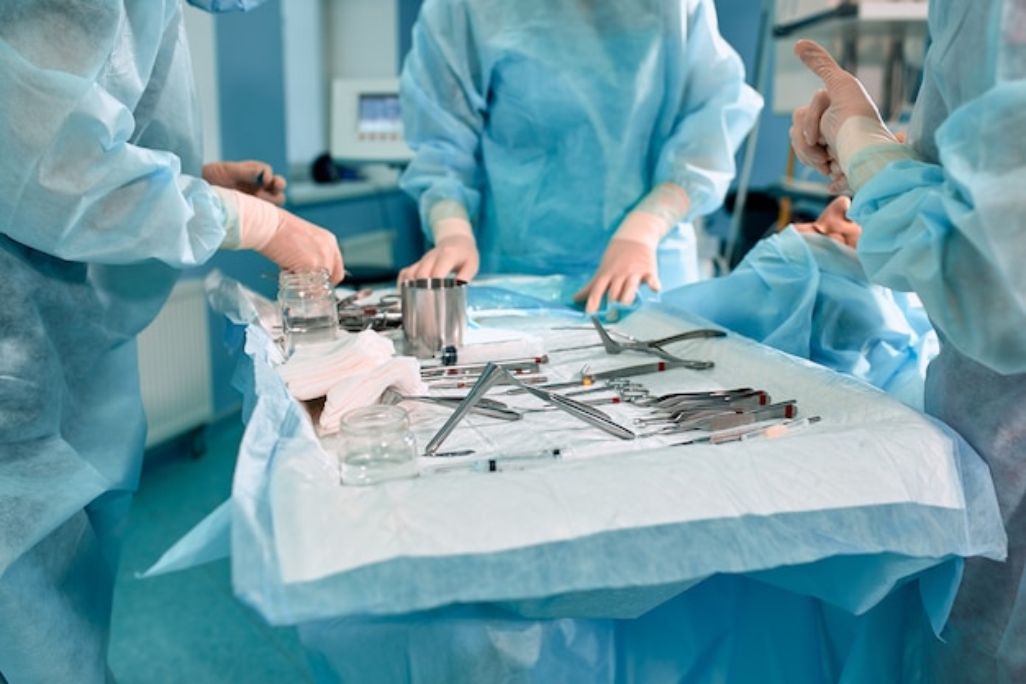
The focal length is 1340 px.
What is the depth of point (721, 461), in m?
1.156
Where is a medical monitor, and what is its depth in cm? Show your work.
Position in the image: (367, 122)
Opposite edges: (353, 79), (381, 163)
Size in pixels = √((381 - 353)² + (163 - 79)²) = 89 px
True size ≈ 23.5 cm
Distance from the camera = focal length × true size / size in pixels = 1340 × 23.5 / 89 = 353.8 cm
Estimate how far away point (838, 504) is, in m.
1.139
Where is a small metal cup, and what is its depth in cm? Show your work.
Position in the image: (433, 315)
Opposite edges: (425, 358), (441, 278)
Size in pixels = √((441 - 425)² + (358 - 278)²) = 82 px
True size ≈ 9.4 cm
Distance from the camera = focal length × true size / size in pixels = 1340 × 9.4 / 82 = 153.6 cm
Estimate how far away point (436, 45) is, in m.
1.956
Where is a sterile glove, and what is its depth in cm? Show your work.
Position in the image: (841, 125)
Opposite edges: (802, 40), (867, 181)
Size in pixels = √((867 - 802)² + (181 - 40)²) = 155 px
True size ≈ 16.4 cm
Distance from the camera = focal length × true size / size in pixels = 1340 × 16.4 / 155 = 141.8 cm
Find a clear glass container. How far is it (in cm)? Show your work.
Position in the image: (307, 309)
Opposite edges: (305, 273), (308, 343)
Size in pixels = √((308 - 305)² + (343 - 273)²) = 70 px
True size ≈ 8.0 cm
Distance from the camera = focal length × true size / size in pixels = 1340 × 8.0 / 70 = 153.1 cm
